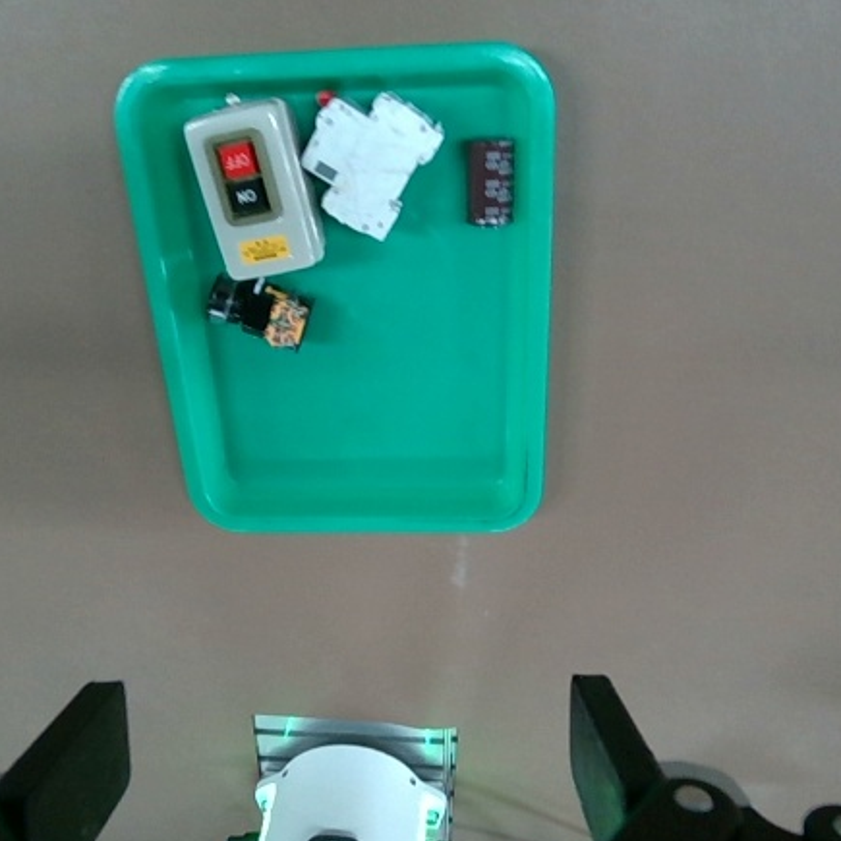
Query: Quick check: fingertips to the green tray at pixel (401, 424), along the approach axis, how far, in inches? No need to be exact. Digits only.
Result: 16
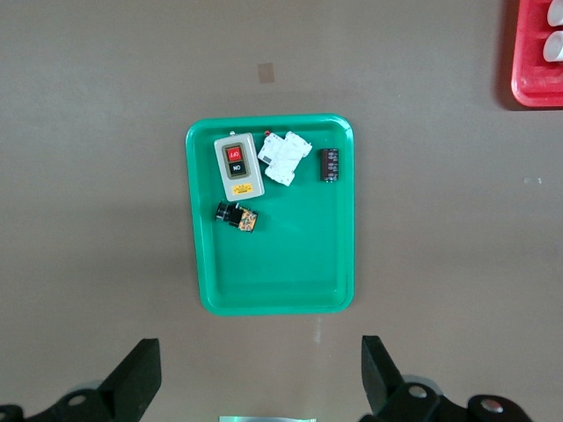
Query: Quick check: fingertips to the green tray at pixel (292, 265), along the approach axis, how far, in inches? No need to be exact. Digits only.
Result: 17
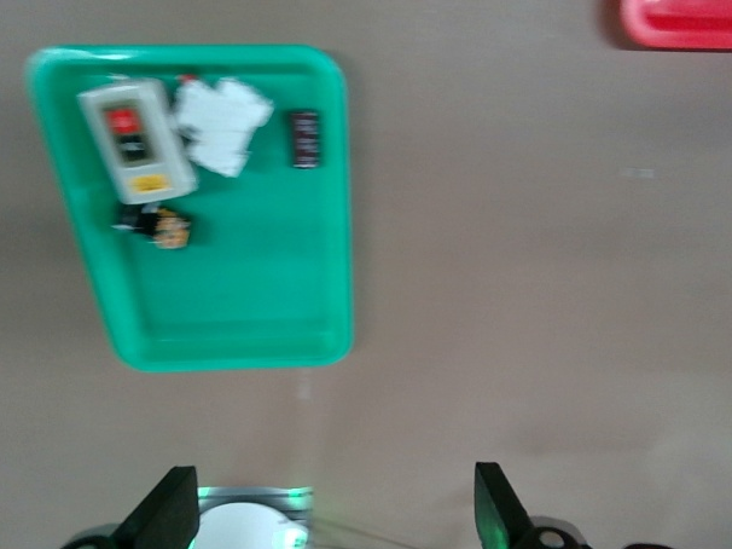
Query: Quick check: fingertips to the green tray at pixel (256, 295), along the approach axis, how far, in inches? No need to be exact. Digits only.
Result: 15
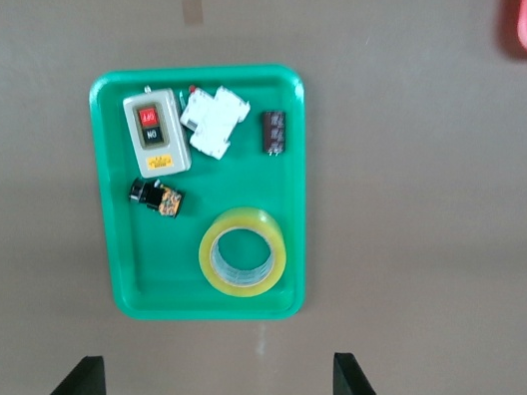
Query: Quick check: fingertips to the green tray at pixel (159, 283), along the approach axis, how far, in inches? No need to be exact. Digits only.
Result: 15
